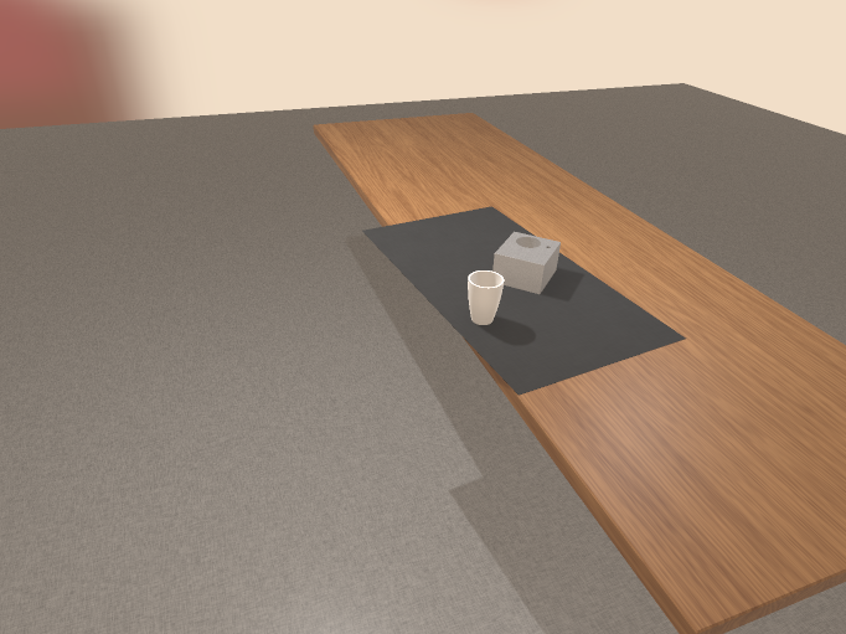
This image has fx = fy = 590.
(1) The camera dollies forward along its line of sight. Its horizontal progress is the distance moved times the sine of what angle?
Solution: 57 deg
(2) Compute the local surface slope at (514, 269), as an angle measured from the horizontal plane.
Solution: 90 deg
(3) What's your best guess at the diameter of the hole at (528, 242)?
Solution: 0.047 meters
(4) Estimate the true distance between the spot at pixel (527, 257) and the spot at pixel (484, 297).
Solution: 0.168 meters
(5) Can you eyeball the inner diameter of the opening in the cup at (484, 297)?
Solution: 0.053 meters
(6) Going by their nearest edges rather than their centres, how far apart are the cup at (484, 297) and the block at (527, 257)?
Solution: 0.098 meters
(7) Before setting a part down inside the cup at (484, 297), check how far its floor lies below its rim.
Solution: 0.072 meters
